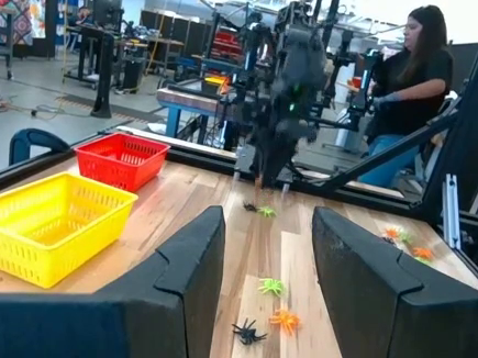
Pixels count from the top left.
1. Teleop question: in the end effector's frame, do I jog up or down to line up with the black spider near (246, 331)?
For pointing at the black spider near (246, 331), the required vertical shift in the end effector's frame is down.
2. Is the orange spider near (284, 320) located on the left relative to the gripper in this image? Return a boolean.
false
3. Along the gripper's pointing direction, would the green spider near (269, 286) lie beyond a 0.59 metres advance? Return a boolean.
false
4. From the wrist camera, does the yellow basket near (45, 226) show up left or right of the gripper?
The yellow basket near (45, 226)? left.
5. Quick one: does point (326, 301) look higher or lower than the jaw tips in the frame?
Point (326, 301) is lower in the frame.
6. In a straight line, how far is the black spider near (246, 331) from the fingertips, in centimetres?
The gap is 27.9 centimetres.
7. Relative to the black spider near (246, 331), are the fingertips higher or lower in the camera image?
In the camera image, the fingertips appear higher than the black spider near (246, 331).
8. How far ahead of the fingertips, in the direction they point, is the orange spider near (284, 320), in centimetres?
19.9 centimetres more.
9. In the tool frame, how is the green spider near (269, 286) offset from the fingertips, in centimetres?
The fingertips will meet the green spider near (269, 286) after a gripper-frame move of 2.5 centimetres to the right, 22.8 centimetres down and 25.5 centimetres forward.
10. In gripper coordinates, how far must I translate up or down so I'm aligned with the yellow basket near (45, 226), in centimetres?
In the gripper's frame, the vertical correction needed to align with the yellow basket near (45, 226) is 16.6 centimetres down.
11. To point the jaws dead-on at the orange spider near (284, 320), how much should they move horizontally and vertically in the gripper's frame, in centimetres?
Move the gripper 3.6 centimetres to the right and 22.8 centimetres down.
